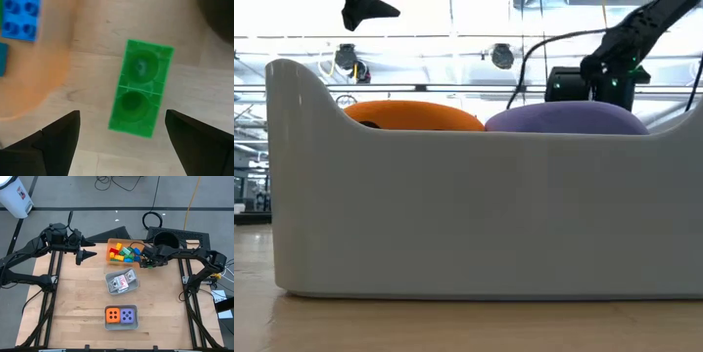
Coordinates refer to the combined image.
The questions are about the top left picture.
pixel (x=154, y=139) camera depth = 15.1cm
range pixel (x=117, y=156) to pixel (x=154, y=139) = 3.9cm
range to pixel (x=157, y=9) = 13.8cm
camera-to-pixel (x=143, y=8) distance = 13.9cm
